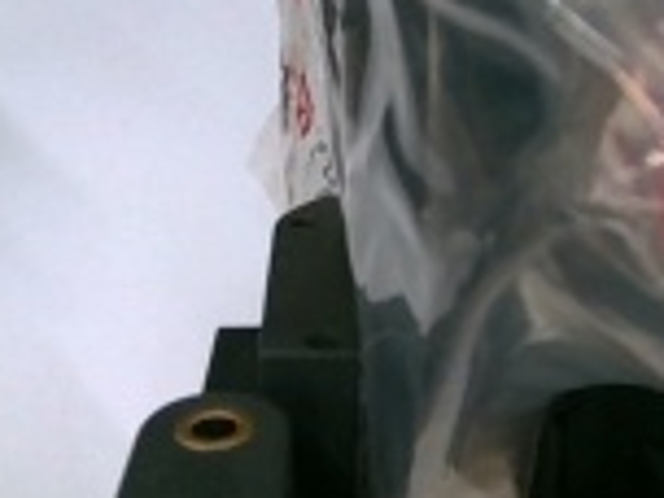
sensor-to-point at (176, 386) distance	42.8 centimetres
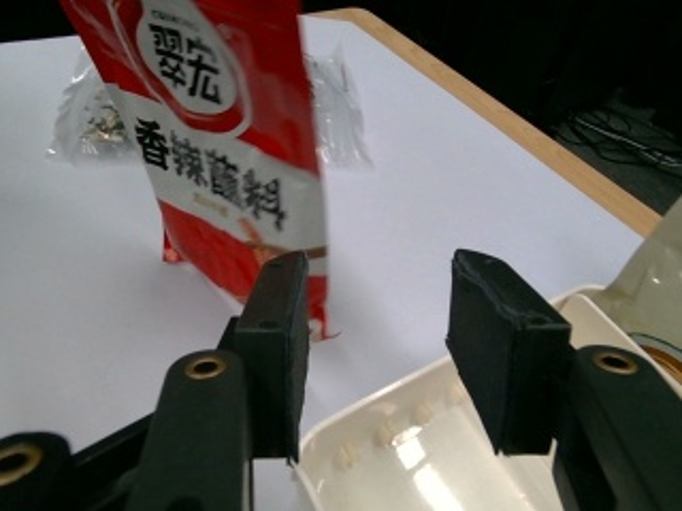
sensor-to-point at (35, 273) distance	30.7 centimetres
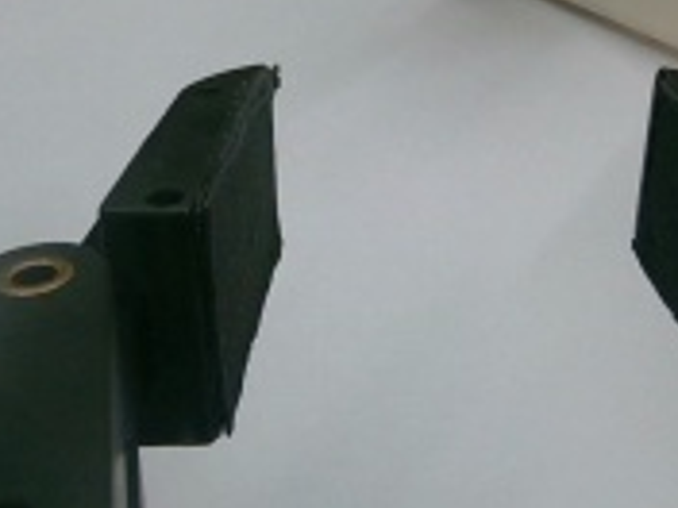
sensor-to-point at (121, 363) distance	7.4 centimetres
